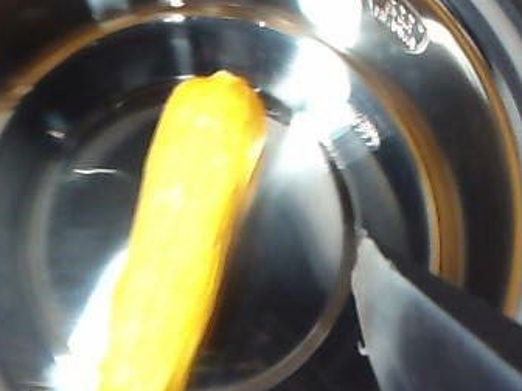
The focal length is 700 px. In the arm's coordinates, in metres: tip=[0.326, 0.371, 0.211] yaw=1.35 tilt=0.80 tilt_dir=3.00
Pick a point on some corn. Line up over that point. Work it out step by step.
Corn: pixel (207, 145)
Where the gripper would land: (188, 329)
Error right in the picture ≈ 0.008 m
Error up in the picture ≈ 0.062 m
Picture right, in the arm's axes = (cos(yaw), sin(yaw)) = (cos(1.35), sin(1.35)) = (0.219, 0.976)
Picture up, in the arm's axes = (-sin(yaw), cos(yaw)) = (-0.976, 0.219)
Move = error right * picture right + error up * picture up = 0.008 * (0.219, 0.976) + 0.062 * (-0.976, 0.219) = (-0.059, 0.021) m
New position = tip + move = (0.326, 0.371) + (-0.059, 0.021) = (0.267, 0.392) m
Length of the move = sqrt((-0.059)^2 + 0.021^2) = 0.063 m
Lined up to begin with (within 0.02 m)? 0.063 >= 0.02, so no
